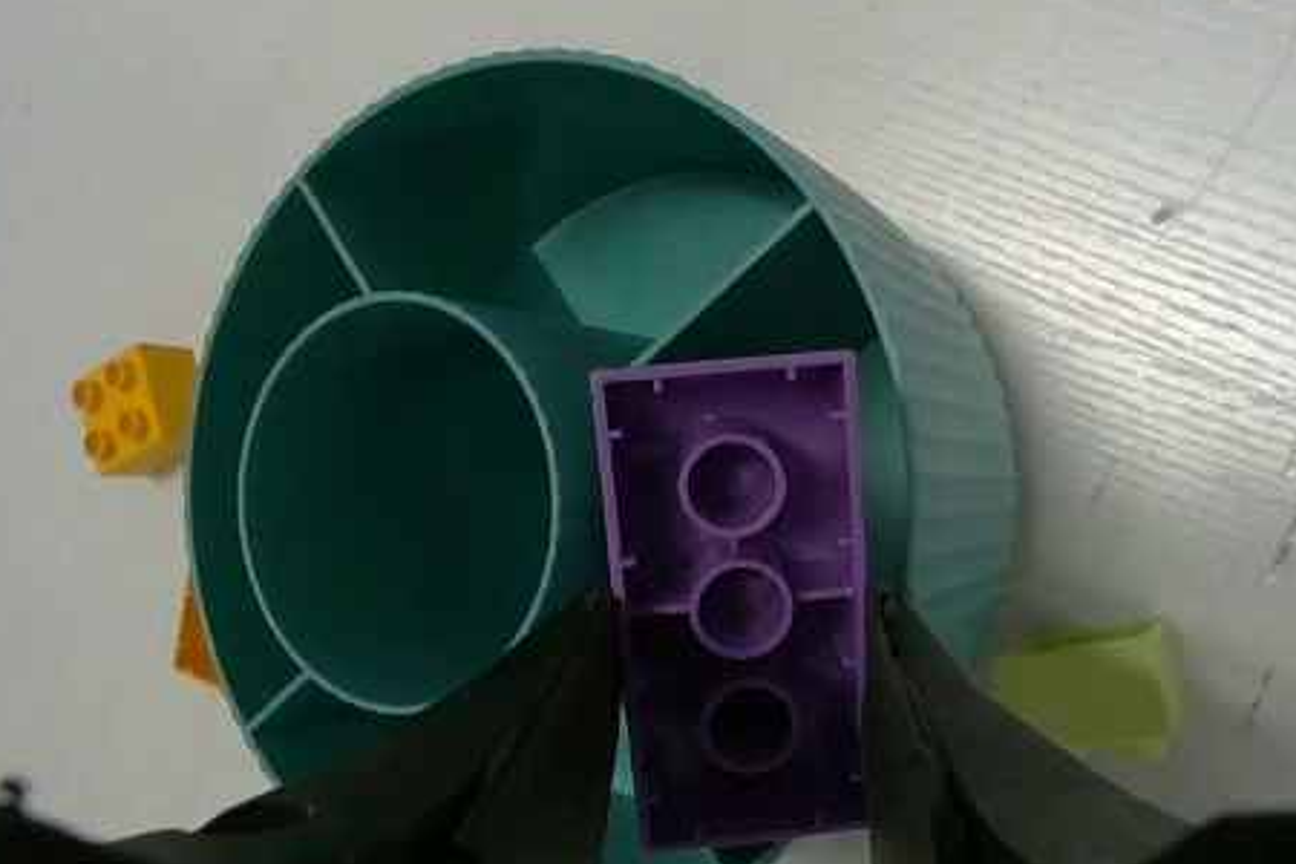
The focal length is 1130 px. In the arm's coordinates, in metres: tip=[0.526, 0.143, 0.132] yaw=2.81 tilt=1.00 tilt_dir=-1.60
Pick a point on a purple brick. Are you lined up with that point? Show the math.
Purple brick: pixel (735, 603)
Where the gripper would land if lowered vertically: (745, 614)
Offset right in the picture ≈ 0.001 m
Offset up in the picture ≈ 0.003 m
Picture right, in the arm's axes = (cos(yaw), sin(yaw)) = (cos(2.81), sin(2.81)) = (-0.946, 0.326)
Picture up, in the arm's axes = (-sin(yaw), cos(yaw)) = (-0.326, -0.946)
Move = offset right · picture right + offset up · picture up = 0.001 · (-0.946, 0.326) + 0.003 · (-0.326, -0.946) = (-0.002, -0.003) m
Goal = tip + move = (0.526, 0.143) + (-0.002, -0.003) = (0.524, 0.140) m
Distance to move = √((-0.002)² + (-0.003)²) = 0.004 m
Lined up (within 0.02 m)? 0.004 < 0.02, so yes
